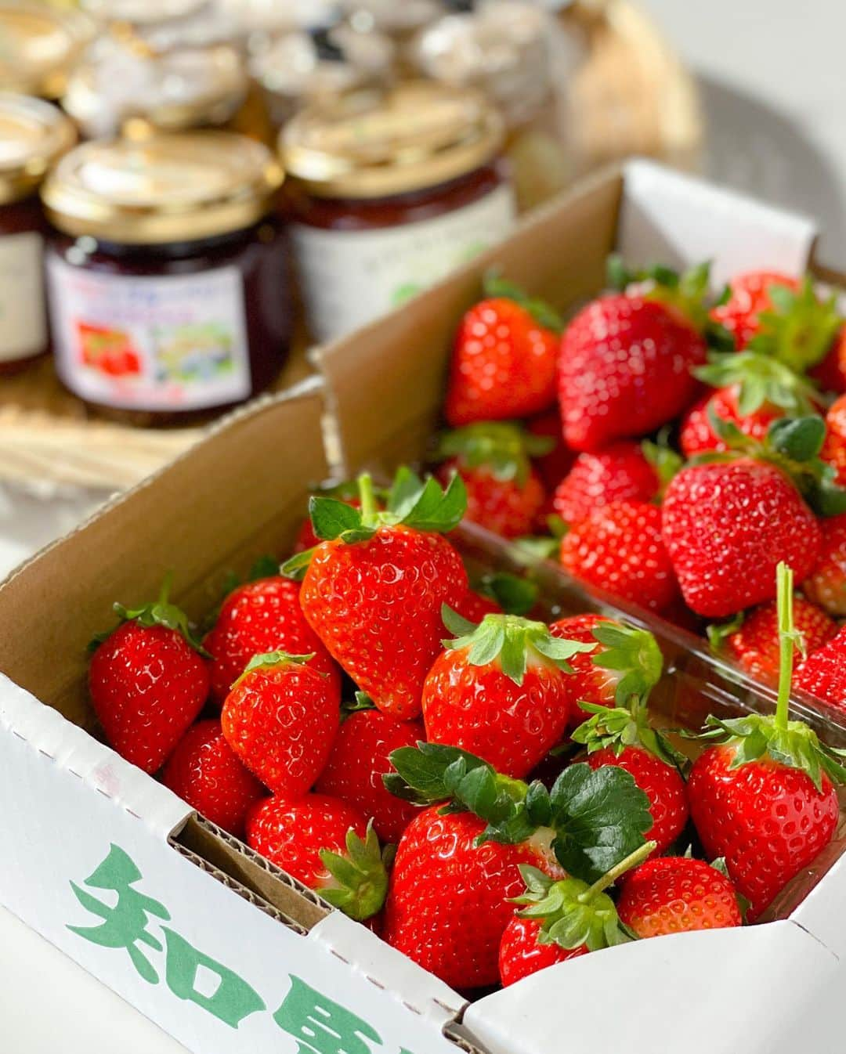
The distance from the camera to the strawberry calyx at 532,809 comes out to 15.1 inches.
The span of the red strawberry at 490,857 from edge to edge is 1.8 inches.
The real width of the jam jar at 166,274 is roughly 2.5 inches.
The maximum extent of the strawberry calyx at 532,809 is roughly 1.9 inches.
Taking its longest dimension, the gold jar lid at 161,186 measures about 2.5 inches.
